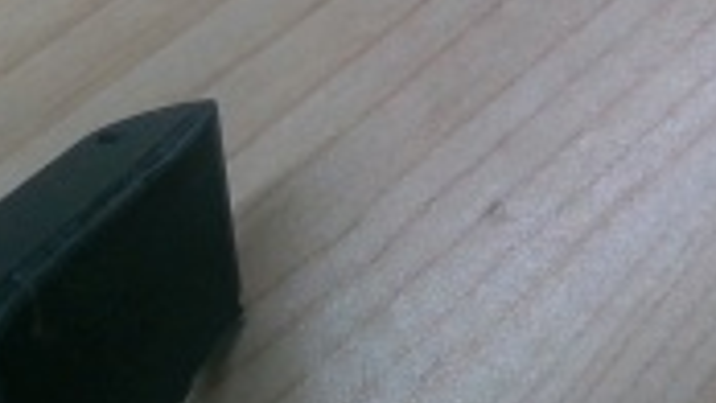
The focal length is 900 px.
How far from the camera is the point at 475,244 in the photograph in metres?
0.101

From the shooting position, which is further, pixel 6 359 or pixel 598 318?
pixel 598 318

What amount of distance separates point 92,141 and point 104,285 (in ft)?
0.052

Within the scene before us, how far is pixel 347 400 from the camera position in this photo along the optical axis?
99 millimetres

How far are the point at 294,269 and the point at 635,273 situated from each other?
38 millimetres

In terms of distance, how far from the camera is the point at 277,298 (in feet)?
0.340

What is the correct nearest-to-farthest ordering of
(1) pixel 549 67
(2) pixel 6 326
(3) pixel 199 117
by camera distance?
1. (2) pixel 6 326
2. (3) pixel 199 117
3. (1) pixel 549 67

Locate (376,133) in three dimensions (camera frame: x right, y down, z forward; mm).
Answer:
(3, -8, 108)

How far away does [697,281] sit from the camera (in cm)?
9.4

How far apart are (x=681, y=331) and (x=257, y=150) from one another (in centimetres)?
5.3

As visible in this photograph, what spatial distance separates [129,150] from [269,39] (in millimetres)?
39

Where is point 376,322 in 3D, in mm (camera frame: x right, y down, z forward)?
(3, 13, 100)

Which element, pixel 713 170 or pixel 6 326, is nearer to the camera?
pixel 6 326

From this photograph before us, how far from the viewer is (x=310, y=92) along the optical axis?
0.111m

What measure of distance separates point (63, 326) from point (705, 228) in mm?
64

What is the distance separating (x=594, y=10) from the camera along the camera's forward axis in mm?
107

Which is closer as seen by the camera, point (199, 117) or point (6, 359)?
point (6, 359)

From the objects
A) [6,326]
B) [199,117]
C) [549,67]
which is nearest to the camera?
[6,326]

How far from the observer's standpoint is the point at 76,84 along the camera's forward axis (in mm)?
118

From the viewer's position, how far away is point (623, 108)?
0.103 metres

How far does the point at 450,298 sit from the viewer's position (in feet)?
0.327

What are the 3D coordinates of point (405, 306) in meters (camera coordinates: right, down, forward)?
(0.006, 0.011, 0.100)
